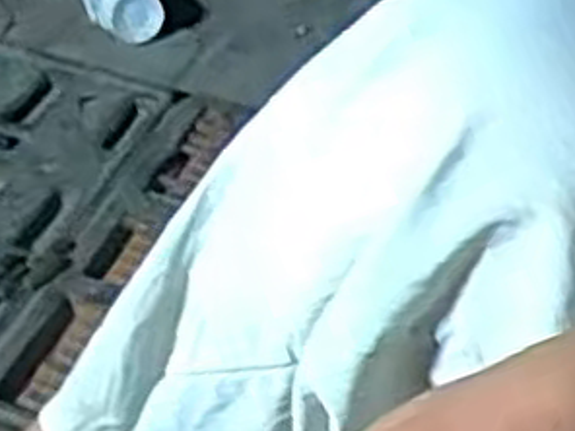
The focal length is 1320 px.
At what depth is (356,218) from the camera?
14.67 inches

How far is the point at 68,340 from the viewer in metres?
0.855

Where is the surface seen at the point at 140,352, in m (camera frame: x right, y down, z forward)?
(-0.054, 0.050, 0.484)

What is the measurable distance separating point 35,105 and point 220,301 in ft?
2.095

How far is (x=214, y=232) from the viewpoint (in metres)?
0.443

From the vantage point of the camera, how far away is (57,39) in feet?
3.660

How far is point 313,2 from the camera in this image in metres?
1.184

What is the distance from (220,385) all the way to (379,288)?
0.101 m

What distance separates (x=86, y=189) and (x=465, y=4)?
0.628 metres

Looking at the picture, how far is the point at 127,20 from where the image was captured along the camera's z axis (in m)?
1.117

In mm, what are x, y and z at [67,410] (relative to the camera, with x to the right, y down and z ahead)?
(-85, 75, 509)

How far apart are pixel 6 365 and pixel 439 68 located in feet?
1.796

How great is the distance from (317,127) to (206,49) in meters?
0.754

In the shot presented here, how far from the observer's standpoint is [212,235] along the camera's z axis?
445mm

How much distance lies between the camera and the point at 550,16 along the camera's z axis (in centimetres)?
36.6

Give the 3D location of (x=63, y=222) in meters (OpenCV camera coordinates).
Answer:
(-0.157, 0.005, 0.935)

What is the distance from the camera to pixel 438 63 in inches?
14.13
